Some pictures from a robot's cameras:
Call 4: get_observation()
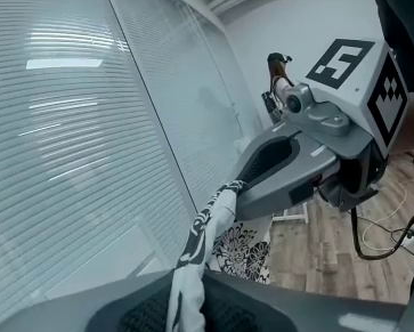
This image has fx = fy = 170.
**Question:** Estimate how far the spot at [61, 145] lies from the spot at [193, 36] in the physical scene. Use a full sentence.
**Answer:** The spot at [61, 145] lies at a distance from the spot at [193, 36] of about 1.436 metres.

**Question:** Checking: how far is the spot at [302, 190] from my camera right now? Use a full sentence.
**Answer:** The spot at [302, 190] has a depth from the camera of 0.130 metres.

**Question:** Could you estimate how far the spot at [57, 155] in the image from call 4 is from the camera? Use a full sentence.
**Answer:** The camera sees the spot at [57, 155] in the image from call 4 at a depth of 0.365 metres.

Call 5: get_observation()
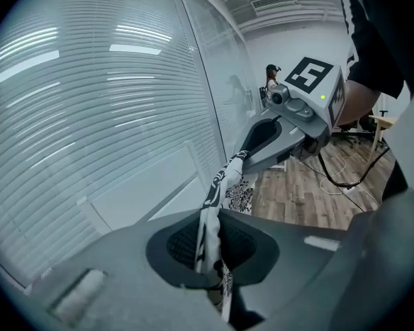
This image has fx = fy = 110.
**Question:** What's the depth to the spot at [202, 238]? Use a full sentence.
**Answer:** The camera sees the spot at [202, 238] at a depth of 0.088 metres.

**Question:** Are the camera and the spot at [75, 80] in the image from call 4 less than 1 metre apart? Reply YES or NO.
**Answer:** YES

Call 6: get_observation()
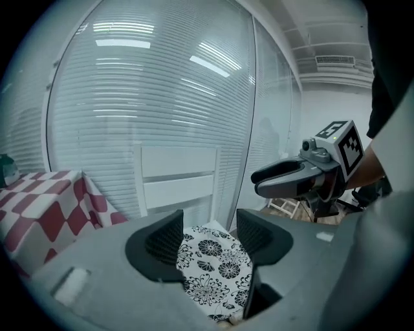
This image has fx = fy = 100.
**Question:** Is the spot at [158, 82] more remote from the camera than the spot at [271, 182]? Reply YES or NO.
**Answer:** YES

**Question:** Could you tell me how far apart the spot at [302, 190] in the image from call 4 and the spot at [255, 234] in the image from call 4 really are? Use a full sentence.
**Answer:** distance from the spot at [302, 190] in the image from call 4 to the spot at [255, 234] in the image from call 4 is roughly 0.069 metres

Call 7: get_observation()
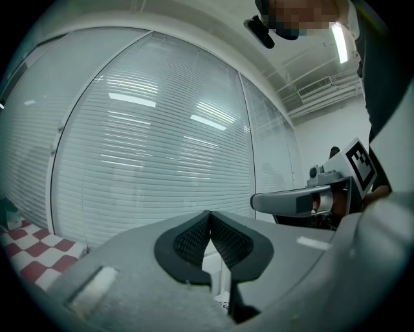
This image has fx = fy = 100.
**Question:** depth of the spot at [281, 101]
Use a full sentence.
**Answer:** The spot at [281, 101] lies at roughly 1.915 metres from the camera.

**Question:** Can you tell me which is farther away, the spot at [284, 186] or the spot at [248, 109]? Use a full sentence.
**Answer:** Seen from the camera, of the spot at [284, 186] and the spot at [248, 109] the further one is the spot at [284, 186].

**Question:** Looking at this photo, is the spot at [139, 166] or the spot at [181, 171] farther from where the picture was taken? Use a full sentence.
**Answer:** Between the spot at [139, 166] and the spot at [181, 171], the object deeper in the scene is the spot at [181, 171].

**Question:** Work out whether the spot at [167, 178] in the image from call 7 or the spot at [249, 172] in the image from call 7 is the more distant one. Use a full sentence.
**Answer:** Of the spot at [167, 178] in the image from call 7 and the spot at [249, 172] in the image from call 7, the one with the larger depth is the spot at [249, 172] in the image from call 7.

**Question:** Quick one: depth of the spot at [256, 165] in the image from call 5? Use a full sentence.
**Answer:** Seen from the camera, the spot at [256, 165] in the image from call 5 lies at a depth of 0.135 metres.

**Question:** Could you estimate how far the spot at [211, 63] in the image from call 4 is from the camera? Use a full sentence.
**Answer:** The spot at [211, 63] in the image from call 4 has a depth from the camera of 1.485 metres.

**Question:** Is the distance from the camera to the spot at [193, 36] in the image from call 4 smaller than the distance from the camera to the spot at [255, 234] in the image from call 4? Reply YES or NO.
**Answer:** NO

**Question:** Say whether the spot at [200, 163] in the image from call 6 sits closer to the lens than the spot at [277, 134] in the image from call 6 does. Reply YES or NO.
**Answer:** YES

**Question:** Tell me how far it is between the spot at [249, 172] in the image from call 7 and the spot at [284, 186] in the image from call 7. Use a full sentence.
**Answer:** Taking depth into account, the spot at [249, 172] in the image from call 7 and the spot at [284, 186] in the image from call 7 are 0.702 metres apart.

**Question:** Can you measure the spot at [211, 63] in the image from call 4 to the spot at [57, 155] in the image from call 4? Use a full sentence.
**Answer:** The actual distance between the spot at [211, 63] in the image from call 4 and the spot at [57, 155] in the image from call 4 is close to 1.509 metres.

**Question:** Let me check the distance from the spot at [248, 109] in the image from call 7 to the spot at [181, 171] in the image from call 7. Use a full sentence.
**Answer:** A straight line from the spot at [248, 109] in the image from call 7 to the spot at [181, 171] in the image from call 7 would be 0.811 metres long.

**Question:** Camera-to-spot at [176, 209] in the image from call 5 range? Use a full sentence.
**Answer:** Along the camera's viewing axis, the spot at [176, 209] in the image from call 5 is 0.323 metres out.

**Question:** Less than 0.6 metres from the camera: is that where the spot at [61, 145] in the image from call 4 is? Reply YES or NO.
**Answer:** YES

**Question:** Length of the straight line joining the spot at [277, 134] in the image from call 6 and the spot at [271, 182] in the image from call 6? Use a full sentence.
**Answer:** Between the spot at [277, 134] in the image from call 6 and the spot at [271, 182] in the image from call 6, the distance is 1.110 metres.

